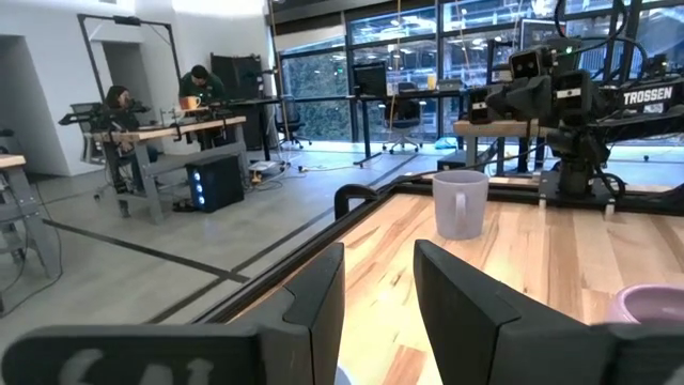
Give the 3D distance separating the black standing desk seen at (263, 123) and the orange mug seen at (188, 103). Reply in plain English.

My estimate is 1559 mm.

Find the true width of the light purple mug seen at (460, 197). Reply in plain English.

About 78 mm.

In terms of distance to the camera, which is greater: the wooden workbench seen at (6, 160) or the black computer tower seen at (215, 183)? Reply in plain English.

That would be the black computer tower.

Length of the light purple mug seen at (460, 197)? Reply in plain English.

It's about 124 mm long.

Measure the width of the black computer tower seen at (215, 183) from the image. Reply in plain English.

About 493 mm across.

